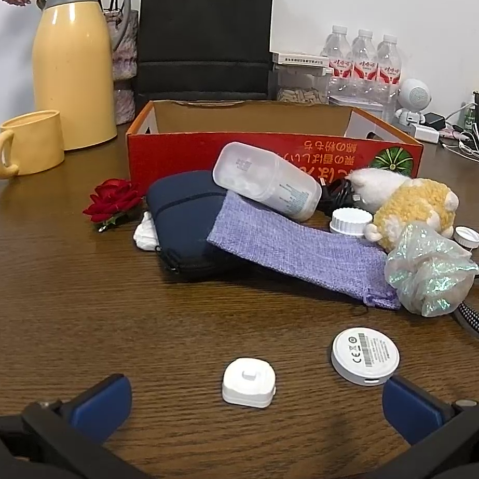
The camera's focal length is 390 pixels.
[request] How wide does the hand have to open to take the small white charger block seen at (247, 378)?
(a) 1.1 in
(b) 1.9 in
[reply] a
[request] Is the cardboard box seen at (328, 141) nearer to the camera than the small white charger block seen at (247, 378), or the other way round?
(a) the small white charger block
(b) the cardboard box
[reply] a
